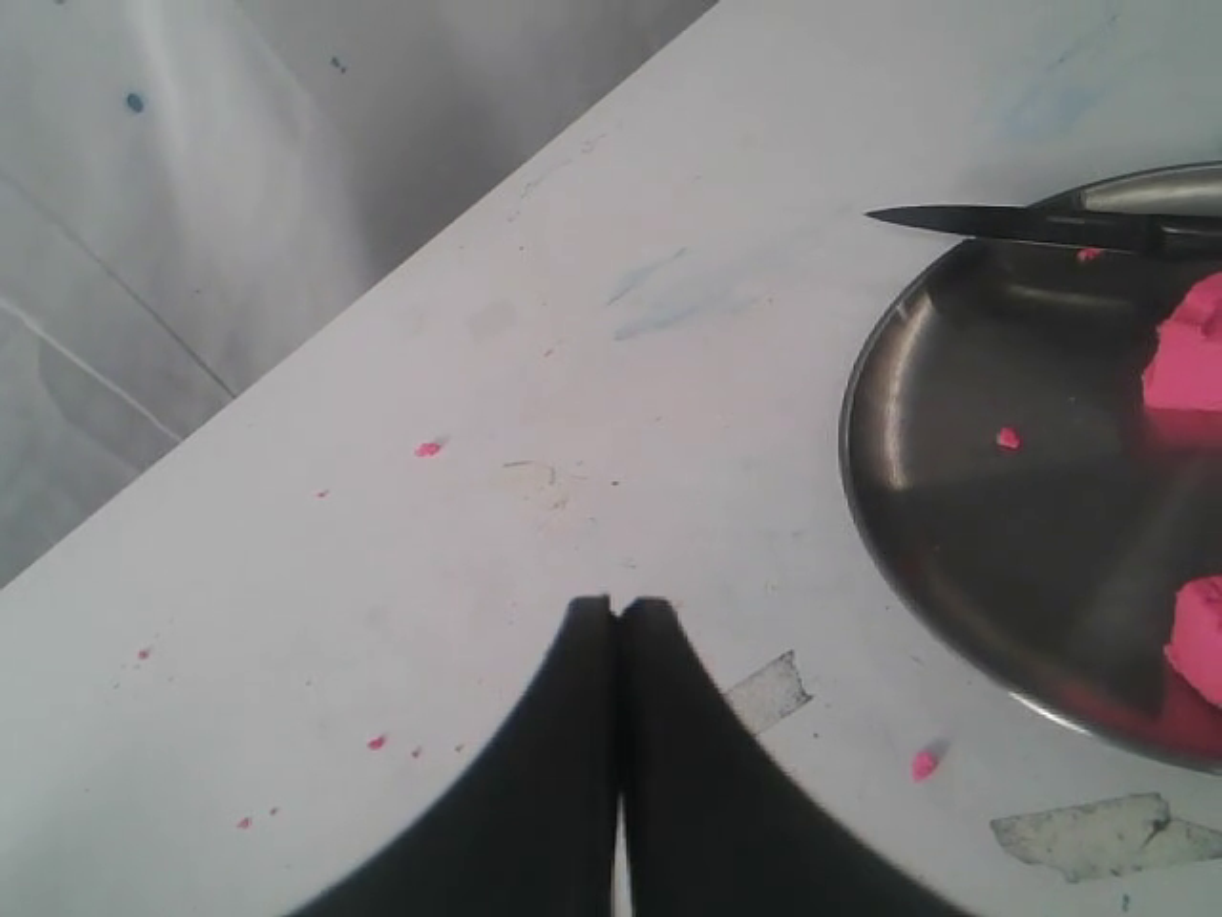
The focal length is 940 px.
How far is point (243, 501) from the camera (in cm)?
50.4
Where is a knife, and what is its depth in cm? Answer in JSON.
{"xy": [1138, 234], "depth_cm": 39.5}
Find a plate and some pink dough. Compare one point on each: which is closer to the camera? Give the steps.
Plate: pixel (1045, 553), depth ≈ 32.8 cm
Pink dough: pixel (1194, 650), depth ≈ 28.5 cm
Compare the depths: 28.5 < 32.8
Closer: pink dough
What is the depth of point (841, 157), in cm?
51.2
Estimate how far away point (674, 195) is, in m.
0.543
